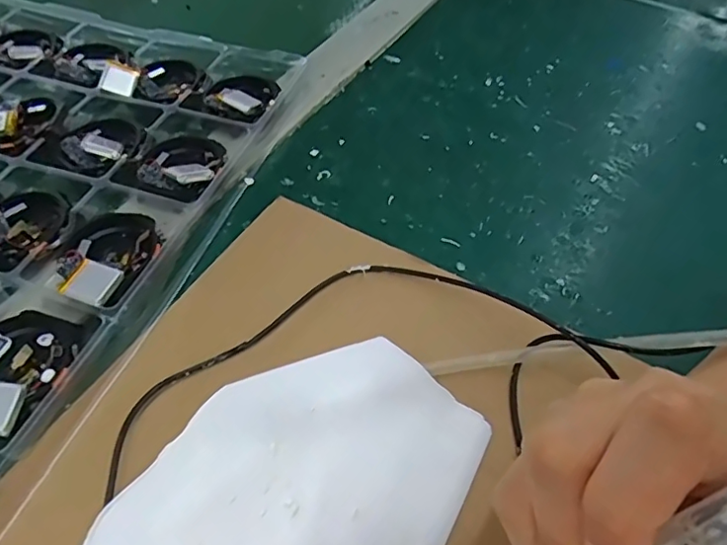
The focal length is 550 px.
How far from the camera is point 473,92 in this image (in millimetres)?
393

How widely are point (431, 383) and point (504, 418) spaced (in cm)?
3.7

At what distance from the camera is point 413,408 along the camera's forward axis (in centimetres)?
23.4

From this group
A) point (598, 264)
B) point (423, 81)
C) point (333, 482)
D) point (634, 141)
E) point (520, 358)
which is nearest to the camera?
point (333, 482)

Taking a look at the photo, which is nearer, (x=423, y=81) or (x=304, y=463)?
(x=304, y=463)

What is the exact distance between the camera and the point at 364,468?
0.222m

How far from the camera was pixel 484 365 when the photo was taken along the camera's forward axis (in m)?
0.251

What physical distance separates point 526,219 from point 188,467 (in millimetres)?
220

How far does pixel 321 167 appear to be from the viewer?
0.344 meters

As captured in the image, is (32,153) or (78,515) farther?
(32,153)

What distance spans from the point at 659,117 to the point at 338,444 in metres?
0.311

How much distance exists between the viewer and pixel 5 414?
0.740 ft

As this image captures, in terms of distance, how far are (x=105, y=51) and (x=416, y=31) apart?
9.21 inches

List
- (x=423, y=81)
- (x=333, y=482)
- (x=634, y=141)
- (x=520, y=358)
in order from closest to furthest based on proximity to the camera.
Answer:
(x=333, y=482)
(x=520, y=358)
(x=634, y=141)
(x=423, y=81)

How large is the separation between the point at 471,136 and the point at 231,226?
166mm

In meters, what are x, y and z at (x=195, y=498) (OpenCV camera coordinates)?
(-0.065, 0.087, 0.214)

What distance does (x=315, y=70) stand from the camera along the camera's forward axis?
1.291ft

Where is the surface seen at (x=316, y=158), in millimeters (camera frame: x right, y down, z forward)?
(-30, -72, 350)

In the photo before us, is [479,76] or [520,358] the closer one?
[520,358]

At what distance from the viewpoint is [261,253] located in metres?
0.303

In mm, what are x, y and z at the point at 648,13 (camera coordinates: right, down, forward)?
(238, -217, 464)

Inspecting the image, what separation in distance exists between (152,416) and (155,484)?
0.105 ft

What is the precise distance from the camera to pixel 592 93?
393 mm
